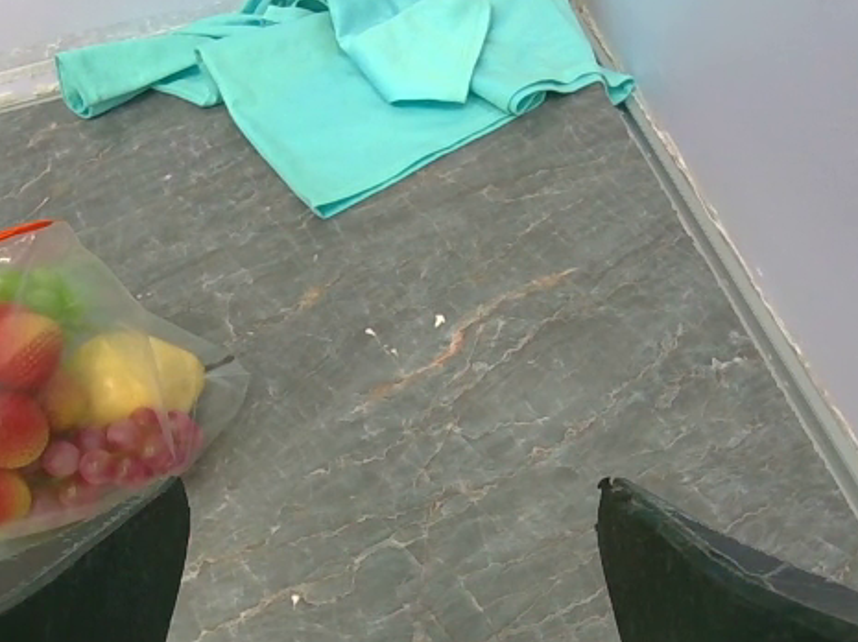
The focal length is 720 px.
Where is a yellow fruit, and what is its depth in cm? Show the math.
Pixel: (126, 380)
Opposite edges: (130, 333), (142, 406)
Size in the image = sqrt((142 - 130)^2 + (406 - 333)^2) = 74 px
Actual size ≈ 4.2 cm
Distance from the camera = focal length * actual size / size in the image = 720 * 4.2 / 74 = 40.9 cm
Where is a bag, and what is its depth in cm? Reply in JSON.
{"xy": [2, 399], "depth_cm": 33.7}
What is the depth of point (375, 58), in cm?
62.4
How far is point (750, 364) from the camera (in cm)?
43.7
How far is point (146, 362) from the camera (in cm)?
41.3
